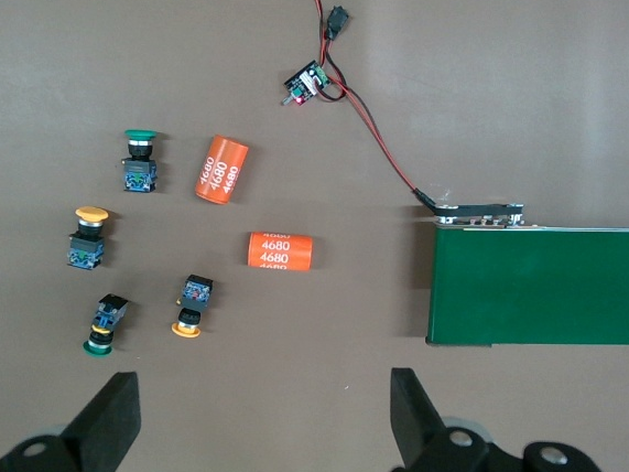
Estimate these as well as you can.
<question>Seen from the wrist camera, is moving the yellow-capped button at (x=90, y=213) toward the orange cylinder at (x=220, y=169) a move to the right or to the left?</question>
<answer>right</answer>
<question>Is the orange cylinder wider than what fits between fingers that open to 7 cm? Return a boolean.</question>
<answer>false</answer>
